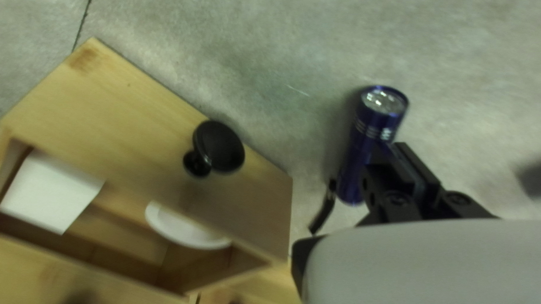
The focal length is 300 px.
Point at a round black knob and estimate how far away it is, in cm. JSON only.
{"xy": [217, 155], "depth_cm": 14.7}
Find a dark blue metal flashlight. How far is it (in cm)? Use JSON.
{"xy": [382, 107], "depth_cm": 16.1}
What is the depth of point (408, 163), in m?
0.130
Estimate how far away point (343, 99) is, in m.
0.176
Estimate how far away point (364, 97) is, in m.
0.164
